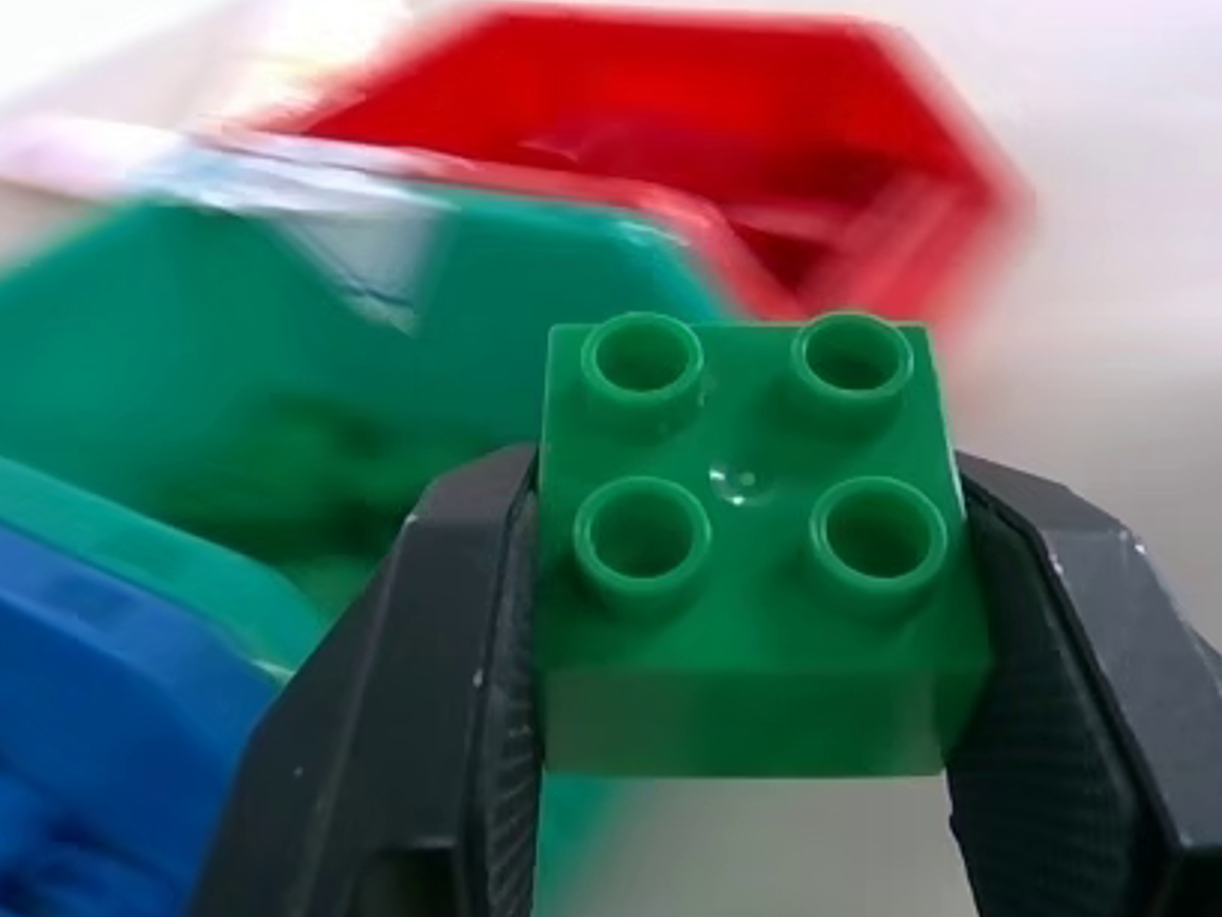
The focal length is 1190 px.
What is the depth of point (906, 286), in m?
0.299
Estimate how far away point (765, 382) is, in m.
0.093
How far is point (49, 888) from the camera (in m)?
0.201
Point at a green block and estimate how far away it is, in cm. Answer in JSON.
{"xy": [756, 606], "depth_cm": 8.1}
